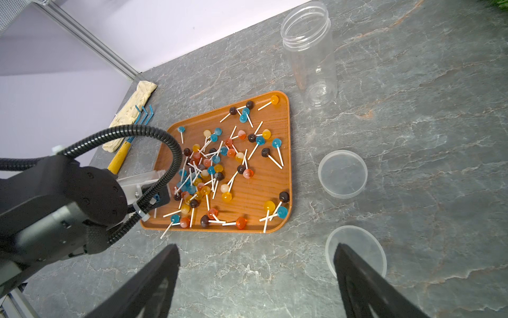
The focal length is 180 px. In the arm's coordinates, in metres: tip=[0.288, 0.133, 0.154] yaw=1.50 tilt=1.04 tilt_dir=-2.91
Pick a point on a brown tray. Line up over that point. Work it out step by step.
Brown tray: at (253, 191)
Spot straight below the gripper: (311, 259)
Gap right in the image ≈ -0.074 m
Gap up in the image ≈ 0.085 m
Image right, in the arm's axes = (cos(yaw), sin(yaw)) = (cos(1.50), sin(1.50)) = (0.071, 0.997)
Image up, in the arm's axes = (-sin(yaw), cos(yaw)) = (-0.997, 0.071)
Move = gap right × image right + gap up × image up = -0.074 × (0.071, 0.997) + 0.085 × (-0.997, 0.071) = (-0.090, -0.068) m
New position = tip + move = (0.288, 0.133) + (-0.090, -0.068) = (0.198, 0.065) m
Length of the move = √((-0.090)² + (-0.068)²) = 0.113 m
Lined up to begin with (within 0.02 m)? 0.113 ≥ 0.02, so no
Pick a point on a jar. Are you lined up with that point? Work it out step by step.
Jar: at (305, 32)
Spot straight below the gripper: (311, 259)
Gap right in the image ≈ 0.046 m, after correcting for the viewing angle (in raw pixels, the point is left of the landing spot)
Gap up in the image ≈ 0.210 m
Image right, in the arm's axes = (cos(yaw), sin(yaw)) = (cos(1.50), sin(1.50)) = (0.071, 0.997)
Image up, in the arm's axes = (-sin(yaw), cos(yaw)) = (-0.997, 0.071)
Move = gap right × image right + gap up × image up = 0.046 × (0.071, 0.997) + 0.210 × (-0.997, 0.071) = (-0.206, 0.061) m
New position = tip + move = (0.288, 0.133) + (-0.206, 0.061) = (0.082, 0.194) m
Length of the move = √((-0.206)² + 0.061²) = 0.215 m
Lined up (within 0.02 m)? 0.215 ≥ 0.02, so no
